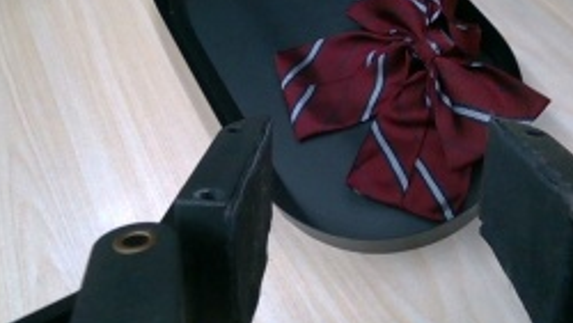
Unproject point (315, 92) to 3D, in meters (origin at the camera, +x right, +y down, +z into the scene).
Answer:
(0.017, -0.041, 0.294)

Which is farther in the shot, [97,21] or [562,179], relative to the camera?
[97,21]

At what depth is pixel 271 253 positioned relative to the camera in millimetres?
271

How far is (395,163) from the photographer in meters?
0.26

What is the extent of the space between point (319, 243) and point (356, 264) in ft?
0.07

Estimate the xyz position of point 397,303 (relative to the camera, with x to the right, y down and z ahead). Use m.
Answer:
(0.055, 0.069, 0.245)

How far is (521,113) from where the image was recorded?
0.745 feet

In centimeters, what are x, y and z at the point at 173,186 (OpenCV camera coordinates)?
(-6.5, 1.4, 30.0)

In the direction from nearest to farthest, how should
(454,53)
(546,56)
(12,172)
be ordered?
(454,53)
(546,56)
(12,172)

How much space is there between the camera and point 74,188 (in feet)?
1.04

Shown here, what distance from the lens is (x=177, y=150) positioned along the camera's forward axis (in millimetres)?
310

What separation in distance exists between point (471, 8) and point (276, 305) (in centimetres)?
18.9

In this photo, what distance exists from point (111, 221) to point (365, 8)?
19.5cm

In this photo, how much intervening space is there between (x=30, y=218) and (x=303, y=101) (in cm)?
17.8

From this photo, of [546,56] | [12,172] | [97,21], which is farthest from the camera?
[97,21]

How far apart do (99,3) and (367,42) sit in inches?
8.45

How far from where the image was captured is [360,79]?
0.29 metres

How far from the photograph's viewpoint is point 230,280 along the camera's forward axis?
0.247 ft

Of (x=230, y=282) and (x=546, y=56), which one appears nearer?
(x=230, y=282)

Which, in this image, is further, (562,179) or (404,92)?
(404,92)

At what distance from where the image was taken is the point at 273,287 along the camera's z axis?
0.863 feet

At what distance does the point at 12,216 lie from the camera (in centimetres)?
31.9

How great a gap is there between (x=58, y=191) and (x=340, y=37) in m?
0.20
